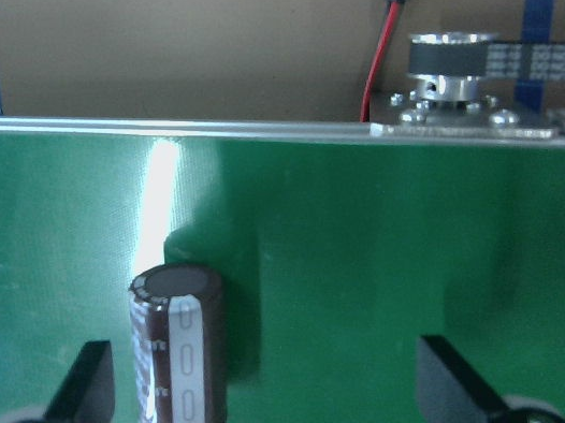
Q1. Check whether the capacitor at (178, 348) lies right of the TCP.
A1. No.

